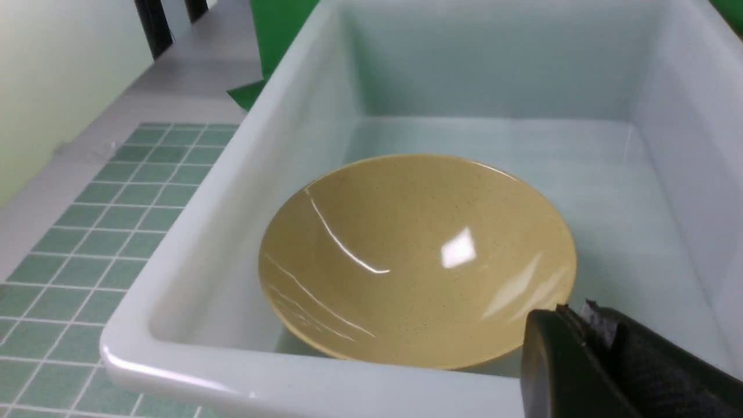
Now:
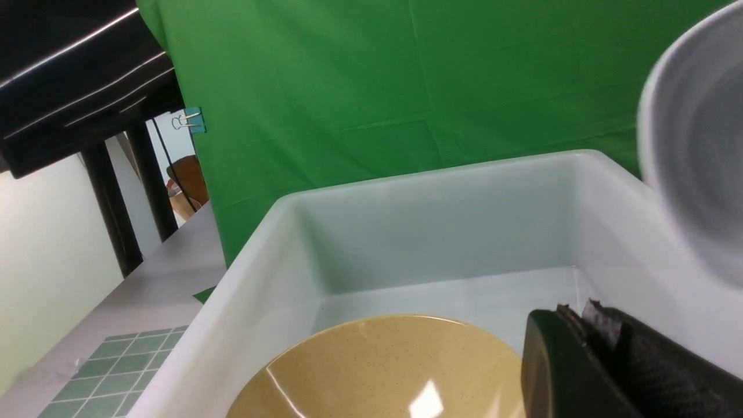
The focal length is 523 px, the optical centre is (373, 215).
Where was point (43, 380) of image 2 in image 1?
[81, 158]
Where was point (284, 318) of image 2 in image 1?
[322, 137]
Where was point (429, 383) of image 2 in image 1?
[465, 227]
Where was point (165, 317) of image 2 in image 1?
[198, 111]
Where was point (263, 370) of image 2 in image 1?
[302, 191]
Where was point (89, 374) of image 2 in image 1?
[125, 159]
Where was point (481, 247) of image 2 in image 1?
[537, 87]
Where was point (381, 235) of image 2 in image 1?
[432, 59]
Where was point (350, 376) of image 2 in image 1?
[386, 208]
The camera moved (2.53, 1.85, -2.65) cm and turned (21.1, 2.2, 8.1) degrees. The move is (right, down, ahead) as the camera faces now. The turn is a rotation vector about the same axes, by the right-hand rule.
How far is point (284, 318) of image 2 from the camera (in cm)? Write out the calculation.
In image 1: (322, 137)
Lens distortion: small
With the camera's turn undone = (322, 137) rotated by (-21.1, -2.2, -8.1) degrees = (304, 341)
Parallax in y = 341 - 318 = 23 px
Pixels from centre = 341 - 215 = 126 px
Depth = (focal length · move down - pixels from centre · move ahead) / parallax = (523 · 1.85 - 126 · (-2.65)) / 23 = (967.55 - (-333.9)) / 23 = 1301.45 / 23 = 56.6 cm
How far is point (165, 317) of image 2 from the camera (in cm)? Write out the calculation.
In image 1: (198, 111)
Lens distortion: small
With the camera's turn undone = (198, 111) rotated by (-21.1, -2.2, -8.1) degrees = (175, 333)
Parallax in y = 333 - 317 = 16 px
Pixels from centre = 333 - 215 = 118 px
Depth = (focal length · move down - pixels from centre · move ahead) / parallax = (523 · 1.85 - 118 · (-2.65)) / 16 = (967.55 - (-312.7)) / 16 = 1280.25 / 16 = 80.0 cm
